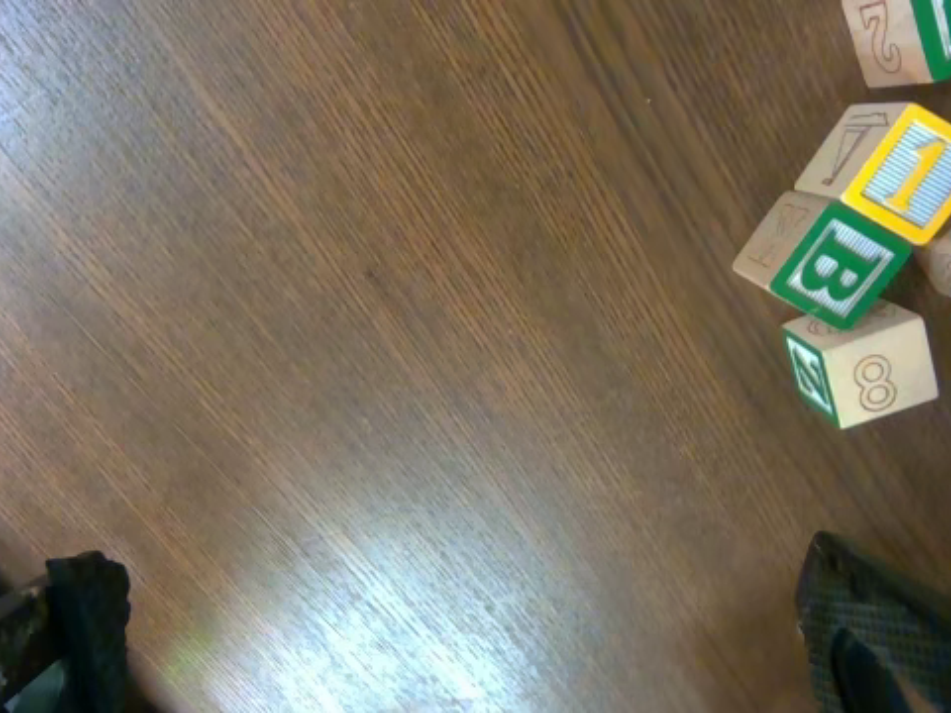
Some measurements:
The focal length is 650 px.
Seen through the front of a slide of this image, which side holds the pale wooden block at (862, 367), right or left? Right.
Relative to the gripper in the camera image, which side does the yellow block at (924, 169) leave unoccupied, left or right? Left.
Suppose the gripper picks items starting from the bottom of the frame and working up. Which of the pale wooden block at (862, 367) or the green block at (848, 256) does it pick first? The pale wooden block.
